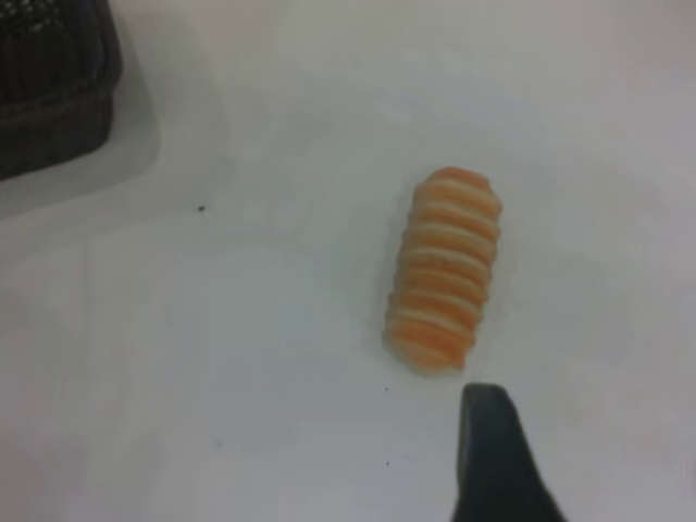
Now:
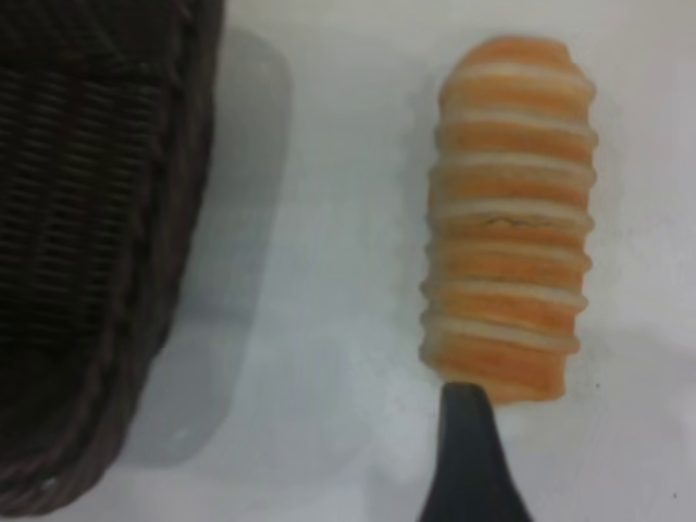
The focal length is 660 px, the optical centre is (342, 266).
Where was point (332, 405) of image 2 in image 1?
[321, 364]
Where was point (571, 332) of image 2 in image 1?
[472, 332]
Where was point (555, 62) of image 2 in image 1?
[481, 186]
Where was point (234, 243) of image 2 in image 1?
[274, 259]
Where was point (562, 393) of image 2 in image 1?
[463, 367]
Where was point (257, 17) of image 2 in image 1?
[310, 136]
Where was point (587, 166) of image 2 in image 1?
[493, 244]
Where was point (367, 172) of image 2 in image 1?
[363, 232]
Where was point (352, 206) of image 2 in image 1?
[352, 250]
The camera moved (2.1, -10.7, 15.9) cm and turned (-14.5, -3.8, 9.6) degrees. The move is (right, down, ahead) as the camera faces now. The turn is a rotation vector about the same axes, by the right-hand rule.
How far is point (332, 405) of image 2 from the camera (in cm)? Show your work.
In image 1: (321, 364)
Lens distortion: small
With the camera's turn undone = (321, 364) rotated by (14.5, 3.8, -9.6) degrees = (367, 195)
Shift in y = 195 - 405 = -210 px
Pixels from centre = 195 - 266 = -71 px
Depth = (focal length * move down - pixels from centre * move ahead) / shift = (660 * (-10.7) - (-71) * 15.9) / (-210) = (-7062 - (-1128.9)) / (-210) = -5933.1 / (-210) = 28.3 cm
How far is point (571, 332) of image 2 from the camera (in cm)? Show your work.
In image 1: (472, 332)
Lens distortion: small
With the camera's turn undone = (472, 332) rotated by (14.5, 3.8, -9.6) degrees = (515, 137)
Shift in y = 137 - 332 = -195 px
Pixels from centre = 137 - 266 = -129 px
Depth = (focal length * move down - pixels from centre * move ahead) / shift = (660 * (-10.7) - (-129) * 15.9) / (-195) = (-7062 - (-2051.1)) / (-195) = -5010.9 / (-195) = 25.7 cm
